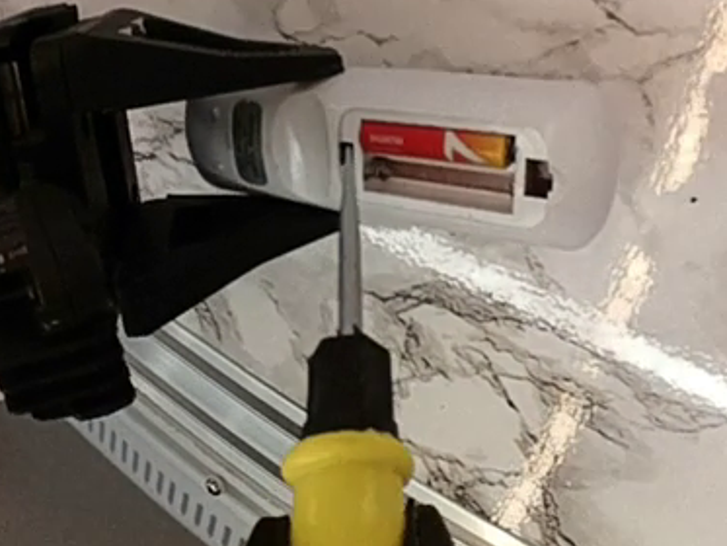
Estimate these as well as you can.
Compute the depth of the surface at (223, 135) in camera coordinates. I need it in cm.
Estimated at 21.0cm.
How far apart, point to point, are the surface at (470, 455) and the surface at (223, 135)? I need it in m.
That's roughly 0.155m.
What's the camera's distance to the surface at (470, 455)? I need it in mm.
Roughly 261mm from the viewpoint.
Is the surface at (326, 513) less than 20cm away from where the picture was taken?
Yep.
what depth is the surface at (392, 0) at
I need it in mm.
234mm or so.
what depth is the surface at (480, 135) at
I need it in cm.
It's 16.9cm away.
